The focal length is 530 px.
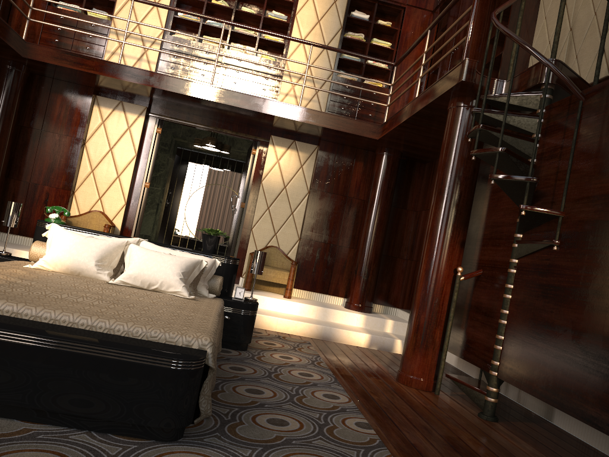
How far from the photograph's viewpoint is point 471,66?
3682 mm

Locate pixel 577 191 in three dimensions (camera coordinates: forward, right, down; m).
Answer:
(2.93, 1.52, -0.21)

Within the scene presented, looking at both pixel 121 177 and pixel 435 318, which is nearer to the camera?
pixel 435 318

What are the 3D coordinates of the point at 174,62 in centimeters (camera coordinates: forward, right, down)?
(636, -157, -201)

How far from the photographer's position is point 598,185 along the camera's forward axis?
2.77 metres

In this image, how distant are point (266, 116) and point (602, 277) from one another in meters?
3.99

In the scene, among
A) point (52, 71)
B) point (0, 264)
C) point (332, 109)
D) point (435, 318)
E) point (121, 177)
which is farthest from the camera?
point (332, 109)

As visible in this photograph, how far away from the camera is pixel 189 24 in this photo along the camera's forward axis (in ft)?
21.7

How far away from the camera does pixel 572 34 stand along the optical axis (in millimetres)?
4368

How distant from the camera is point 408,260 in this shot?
21.2 ft

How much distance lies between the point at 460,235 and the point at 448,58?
2.85 meters

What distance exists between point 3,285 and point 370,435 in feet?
6.08

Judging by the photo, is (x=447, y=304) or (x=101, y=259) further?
(x=447, y=304)

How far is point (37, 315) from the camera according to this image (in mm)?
2145

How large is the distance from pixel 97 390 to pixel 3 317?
0.51 m

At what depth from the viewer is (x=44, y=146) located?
5996mm

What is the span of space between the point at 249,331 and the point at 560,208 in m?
2.26

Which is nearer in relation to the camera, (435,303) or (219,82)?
(435,303)

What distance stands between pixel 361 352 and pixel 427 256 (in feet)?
4.74

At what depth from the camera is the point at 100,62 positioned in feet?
18.0

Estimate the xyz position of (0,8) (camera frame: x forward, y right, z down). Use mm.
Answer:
(5940, -3419, -2482)

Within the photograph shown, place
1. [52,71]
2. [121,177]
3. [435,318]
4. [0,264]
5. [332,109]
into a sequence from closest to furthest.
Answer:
[0,264]
[435,318]
[52,71]
[121,177]
[332,109]

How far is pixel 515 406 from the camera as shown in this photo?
3.93 m
